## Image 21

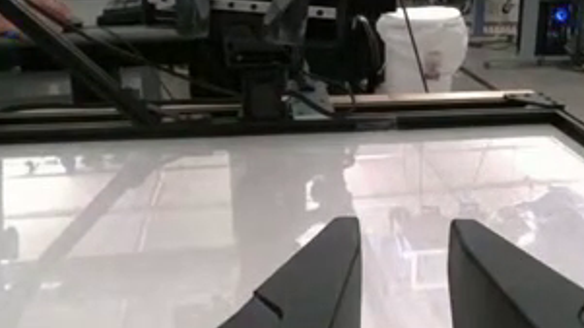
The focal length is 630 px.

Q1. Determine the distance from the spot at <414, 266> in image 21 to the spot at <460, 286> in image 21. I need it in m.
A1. 0.421 m

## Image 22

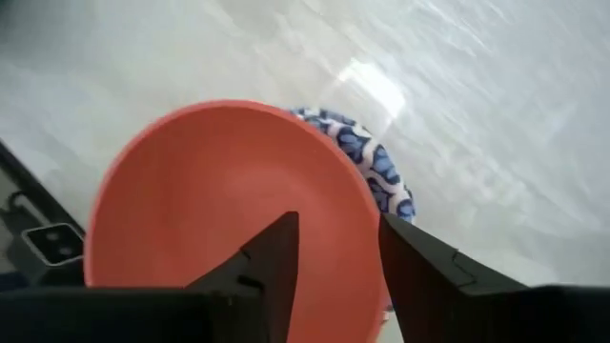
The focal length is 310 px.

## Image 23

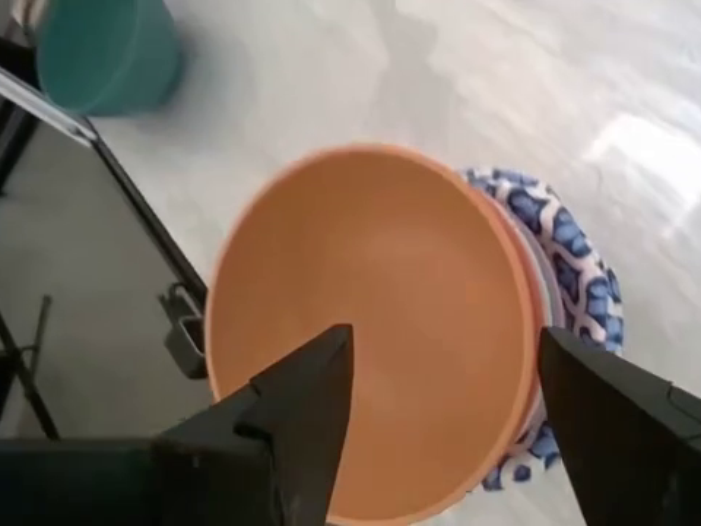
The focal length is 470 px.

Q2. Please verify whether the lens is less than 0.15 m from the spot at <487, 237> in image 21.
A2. yes

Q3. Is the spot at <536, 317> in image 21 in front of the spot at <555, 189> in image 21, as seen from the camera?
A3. yes

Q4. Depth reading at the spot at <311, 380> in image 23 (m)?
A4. 0.076 m

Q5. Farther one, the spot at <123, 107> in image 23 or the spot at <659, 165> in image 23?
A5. the spot at <123, 107> in image 23

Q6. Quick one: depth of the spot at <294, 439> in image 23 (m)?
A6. 0.067 m

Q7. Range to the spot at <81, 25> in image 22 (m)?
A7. 0.324 m

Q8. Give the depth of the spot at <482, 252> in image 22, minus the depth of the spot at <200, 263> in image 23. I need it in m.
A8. -0.222 m

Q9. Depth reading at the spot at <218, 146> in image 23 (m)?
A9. 0.487 m

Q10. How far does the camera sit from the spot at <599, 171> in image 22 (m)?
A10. 0.246 m

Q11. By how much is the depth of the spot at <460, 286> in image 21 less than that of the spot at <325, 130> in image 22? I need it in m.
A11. 0.122 m

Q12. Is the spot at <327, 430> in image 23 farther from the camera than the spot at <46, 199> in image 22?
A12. no

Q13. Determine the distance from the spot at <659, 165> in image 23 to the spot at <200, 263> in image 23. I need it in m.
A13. 0.401 m

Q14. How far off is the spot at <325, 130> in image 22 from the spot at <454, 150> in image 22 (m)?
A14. 0.125 m

